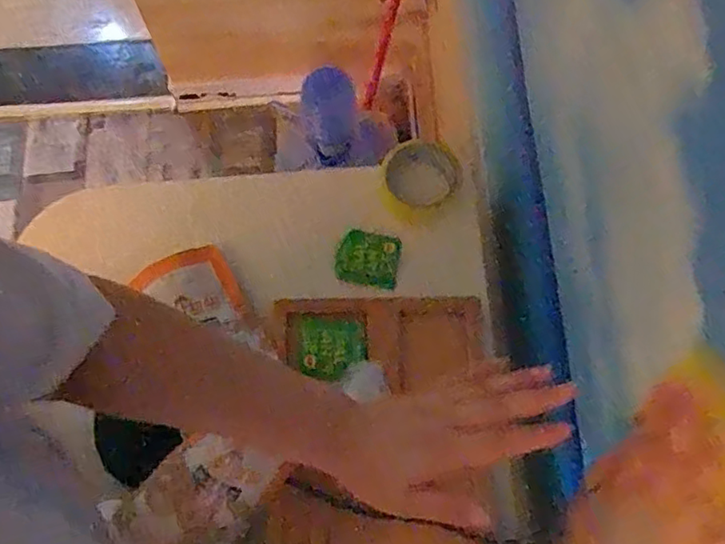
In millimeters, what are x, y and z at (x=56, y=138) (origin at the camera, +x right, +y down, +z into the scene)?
(-712, -312, 1342)

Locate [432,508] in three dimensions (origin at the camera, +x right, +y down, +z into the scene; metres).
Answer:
(0.071, 0.244, 0.624)

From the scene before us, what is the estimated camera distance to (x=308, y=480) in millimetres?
604

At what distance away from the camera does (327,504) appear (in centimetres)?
60.8

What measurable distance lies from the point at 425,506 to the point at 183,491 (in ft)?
0.81

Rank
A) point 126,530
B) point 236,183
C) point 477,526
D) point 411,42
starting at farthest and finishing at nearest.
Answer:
point 411,42, point 236,183, point 477,526, point 126,530

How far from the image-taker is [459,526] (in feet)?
2.03

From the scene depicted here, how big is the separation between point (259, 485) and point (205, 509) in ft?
0.19

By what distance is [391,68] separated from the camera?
4.211 ft

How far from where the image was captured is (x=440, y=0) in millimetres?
1209

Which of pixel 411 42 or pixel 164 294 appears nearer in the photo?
pixel 164 294

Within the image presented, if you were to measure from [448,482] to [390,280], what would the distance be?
23.2 cm

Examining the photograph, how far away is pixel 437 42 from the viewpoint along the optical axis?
1278mm

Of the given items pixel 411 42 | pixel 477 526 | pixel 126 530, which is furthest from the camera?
pixel 411 42

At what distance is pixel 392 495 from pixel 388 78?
0.92 meters

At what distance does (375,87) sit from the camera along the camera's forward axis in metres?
1.28

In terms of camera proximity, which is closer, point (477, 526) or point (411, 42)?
point (477, 526)

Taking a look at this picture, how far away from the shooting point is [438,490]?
62.8 centimetres

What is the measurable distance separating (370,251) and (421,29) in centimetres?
71.4

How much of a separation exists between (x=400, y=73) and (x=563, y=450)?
92.6cm

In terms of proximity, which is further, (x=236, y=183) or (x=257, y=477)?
(x=236, y=183)

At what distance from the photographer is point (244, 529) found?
59.2 centimetres

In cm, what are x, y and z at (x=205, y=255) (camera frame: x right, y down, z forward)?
(-17.9, -1.9, 67.3)
